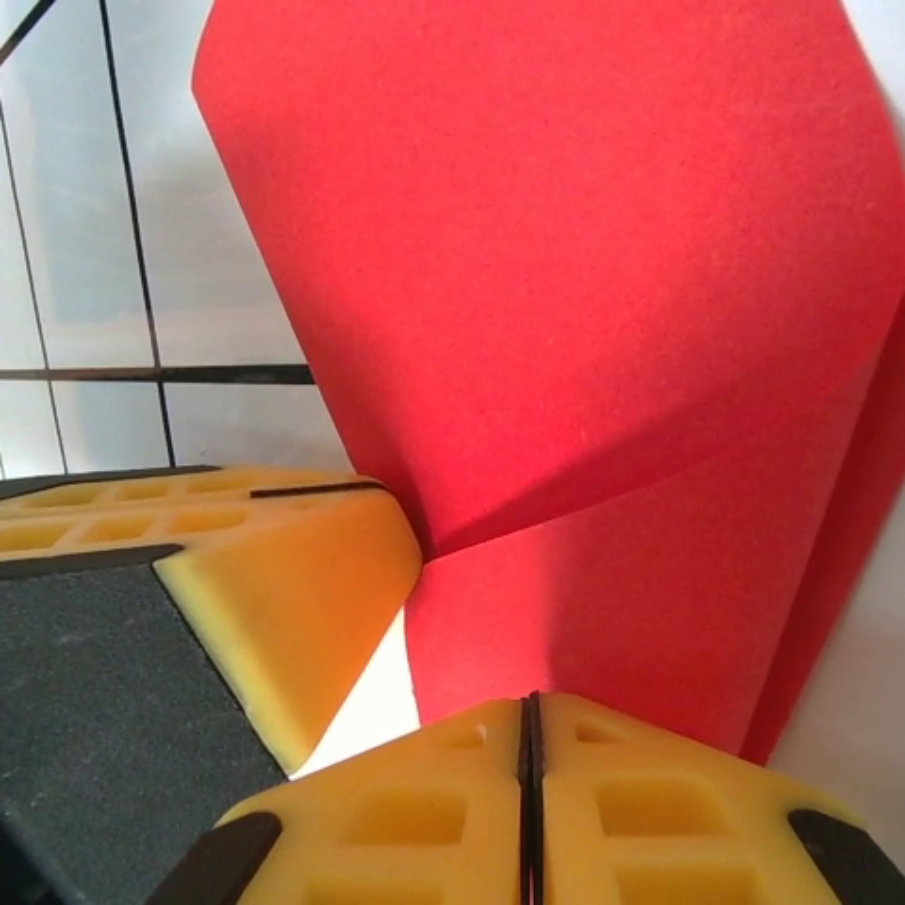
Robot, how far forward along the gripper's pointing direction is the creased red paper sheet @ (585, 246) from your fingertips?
2.4 cm
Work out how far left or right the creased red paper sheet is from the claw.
right by 0.6 cm
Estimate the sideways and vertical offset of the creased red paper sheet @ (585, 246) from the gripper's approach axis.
right by 0.6 cm, up by 5.5 cm
